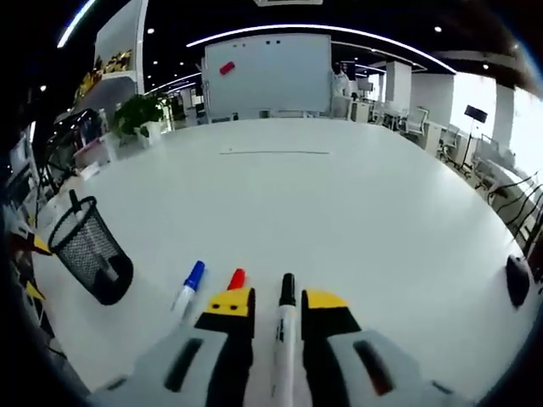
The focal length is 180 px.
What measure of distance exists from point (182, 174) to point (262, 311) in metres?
0.350

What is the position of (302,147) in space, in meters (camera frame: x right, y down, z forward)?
(0.058, -0.148, 0.454)

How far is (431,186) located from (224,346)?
1.435 feet

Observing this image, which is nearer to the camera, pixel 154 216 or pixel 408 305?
pixel 408 305

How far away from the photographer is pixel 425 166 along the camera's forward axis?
37.8cm

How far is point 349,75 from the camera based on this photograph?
2303 millimetres

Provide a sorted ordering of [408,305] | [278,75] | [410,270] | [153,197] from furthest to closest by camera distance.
[278,75], [153,197], [410,270], [408,305]

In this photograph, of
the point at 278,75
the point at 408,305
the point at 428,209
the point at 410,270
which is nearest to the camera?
the point at 408,305

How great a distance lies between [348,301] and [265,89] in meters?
1.269

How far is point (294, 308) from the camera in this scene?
0.407 ft

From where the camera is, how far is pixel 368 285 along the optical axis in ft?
0.469

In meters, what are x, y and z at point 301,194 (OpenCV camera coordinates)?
(0.032, -0.014, 0.273)

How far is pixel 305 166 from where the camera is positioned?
35.8cm

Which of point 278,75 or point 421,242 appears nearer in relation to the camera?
point 421,242

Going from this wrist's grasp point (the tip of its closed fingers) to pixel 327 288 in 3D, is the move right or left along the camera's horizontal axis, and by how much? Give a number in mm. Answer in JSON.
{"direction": "right", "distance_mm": 31}

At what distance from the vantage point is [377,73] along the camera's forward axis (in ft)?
14.379

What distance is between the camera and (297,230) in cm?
21.0

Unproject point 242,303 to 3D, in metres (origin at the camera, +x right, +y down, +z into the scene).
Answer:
(-0.020, 0.052, 0.081)

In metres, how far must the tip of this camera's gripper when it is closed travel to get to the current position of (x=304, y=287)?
0.031

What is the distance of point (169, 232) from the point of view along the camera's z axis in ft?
0.687

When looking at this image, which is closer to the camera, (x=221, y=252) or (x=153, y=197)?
(x=221, y=252)

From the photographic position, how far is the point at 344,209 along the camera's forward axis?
239mm

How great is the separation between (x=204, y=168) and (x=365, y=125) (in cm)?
80.2

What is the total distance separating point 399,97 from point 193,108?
644.3 centimetres

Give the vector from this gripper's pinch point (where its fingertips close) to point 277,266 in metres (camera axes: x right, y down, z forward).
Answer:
(-0.015, 0.007, 0.042)

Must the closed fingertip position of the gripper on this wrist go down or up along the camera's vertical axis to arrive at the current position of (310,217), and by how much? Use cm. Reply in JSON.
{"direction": "up", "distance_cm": 3.8}

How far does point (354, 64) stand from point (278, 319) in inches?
136.08
